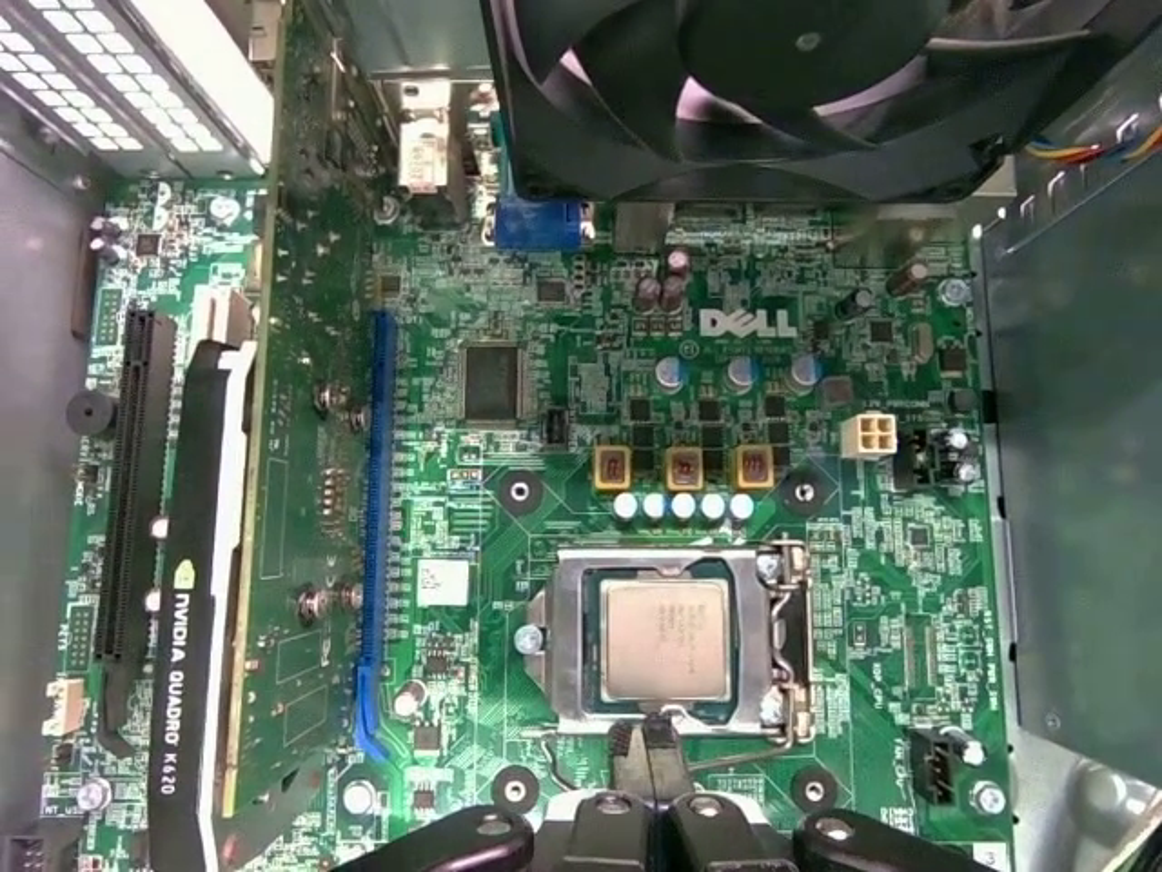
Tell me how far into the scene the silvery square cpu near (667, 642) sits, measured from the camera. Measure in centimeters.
17.8 centimeters
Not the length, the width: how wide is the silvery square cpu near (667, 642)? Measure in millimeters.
32 millimeters
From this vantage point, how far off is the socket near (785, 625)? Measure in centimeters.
18.3 centimeters
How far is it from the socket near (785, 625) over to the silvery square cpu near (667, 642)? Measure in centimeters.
3.1 centimeters
